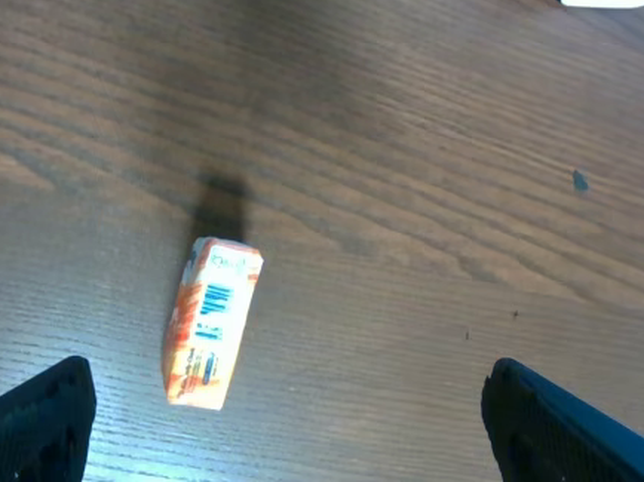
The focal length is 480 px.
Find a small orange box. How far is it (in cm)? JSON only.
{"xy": [224, 266], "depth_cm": 21.7}
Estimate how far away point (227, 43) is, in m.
0.276
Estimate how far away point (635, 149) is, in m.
0.349
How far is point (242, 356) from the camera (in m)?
0.270
